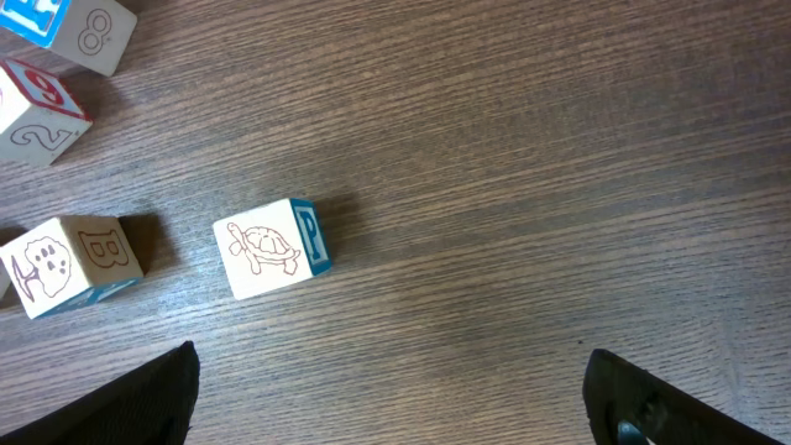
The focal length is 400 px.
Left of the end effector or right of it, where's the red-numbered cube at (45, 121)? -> Left.
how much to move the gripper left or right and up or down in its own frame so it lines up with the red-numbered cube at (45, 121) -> Left by 14.2 cm / up by 4.1 cm.
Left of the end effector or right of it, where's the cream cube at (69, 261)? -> Left.
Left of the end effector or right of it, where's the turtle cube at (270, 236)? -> Left.
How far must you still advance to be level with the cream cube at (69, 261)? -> 5.7 cm.
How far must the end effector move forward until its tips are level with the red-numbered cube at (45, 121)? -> 9.2 cm.
